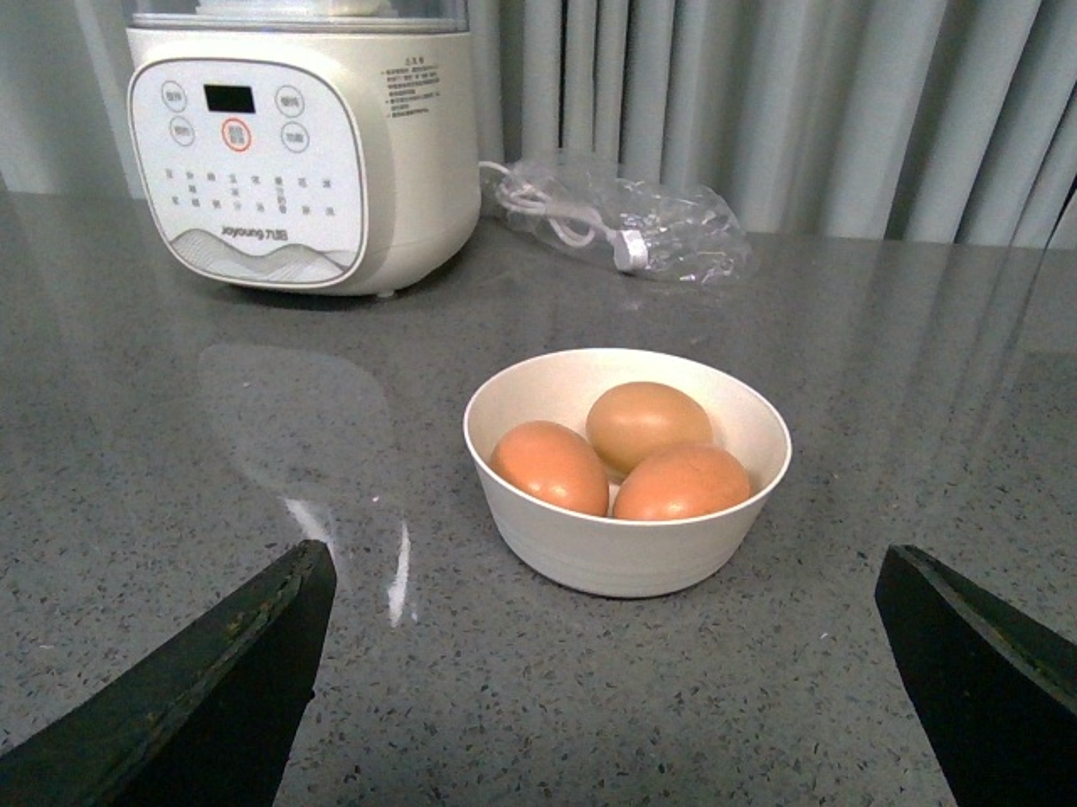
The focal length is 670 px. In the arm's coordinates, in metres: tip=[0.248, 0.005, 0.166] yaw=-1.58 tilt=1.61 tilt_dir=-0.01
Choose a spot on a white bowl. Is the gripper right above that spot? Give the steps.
White bowl: pixel (596, 555)
Where the gripper would land: below the picture
Error right in the picture ≈ 0.008 m
Error up in the picture ≈ 0.093 m
Picture right, in the arm's axes = (cos(yaw), sin(yaw)) = (cos(-1.58), sin(-1.58)) = (-0.009, -1.000)
Picture up, in the arm's axes = (-sin(yaw), cos(yaw)) = (1.000, -0.009)
Move = error right × picture right + error up × picture up = 0.008 × (-0.009, -1.000) + 0.093 × (1.000, -0.009) = (0.093, -0.009) m
Goal = tip + move = (0.248, 0.005) + (0.093, -0.009) = (0.341, -0.004) m
Distance to move = √(0.093² + (-0.009)²) = 0.093 m
Lined up (within 0.02 m)? 0.093 ≥ 0.02, so no
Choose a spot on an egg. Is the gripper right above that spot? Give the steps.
Egg: pixel (541, 454)
Where the gripper would land: below the picture
Error right in the picture ≈ -0.010 m
Error up in the picture ≈ 0.127 m
Picture right, in the arm's axes = (cos(yaw), sin(yaw)) = (cos(-1.58), sin(-1.58)) = (-0.009, -1.000)
Picture up, in the arm's axes = (-sin(yaw), cos(yaw)) = (1.000, -0.009)
Move = error right × picture right + error up × picture up = -0.010 × (-0.009, -1.000) + 0.127 × (1.000, -0.009) = (0.127, 0.009) m
Goal = tip + move = (0.248, 0.005) + (0.127, 0.009) = (0.375, 0.014) m
Distance to move = √(0.127² + 0.009²) = 0.127 m
Lined up (within 0.02 m)? 0.127 ≥ 0.02, so no
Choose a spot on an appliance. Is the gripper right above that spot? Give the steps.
Appliance: pixel (305, 135)
Where the gripper would land: below the picture
Error right in the picture ≈ -0.144 m
Error up in the picture ≈ 0.331 m
Picture right, in the arm's axes = (cos(yaw), sin(yaw)) = (cos(-1.58), sin(-1.58)) = (-0.009, -1.000)
Picture up, in the arm's axes = (-sin(yaw), cos(yaw)) = (1.000, -0.009)
Move = error right × picture right + error up × picture up = -0.144 × (-0.009, -1.000) + 0.331 × (1.000, -0.009) = (0.332, 0.141) m
Goal = tip + move = (0.248, 0.005) + (0.332, 0.141) = (0.580, 0.146) m
Distance to move = √(0.332² + 0.141²) = 0.361 m
Lined up (within 0.02 m)? 0.361 ≥ 0.02, so no
